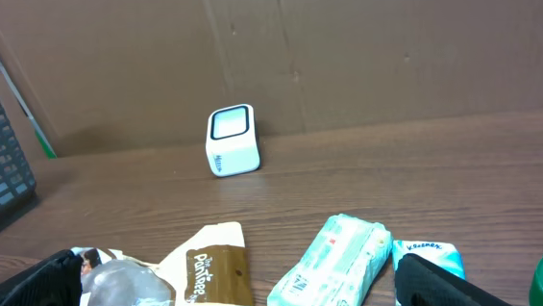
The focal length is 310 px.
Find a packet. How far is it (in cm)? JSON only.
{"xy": [319, 293], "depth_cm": 27.3}
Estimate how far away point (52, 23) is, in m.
0.779
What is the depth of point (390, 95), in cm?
56.4
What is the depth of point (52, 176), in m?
0.808
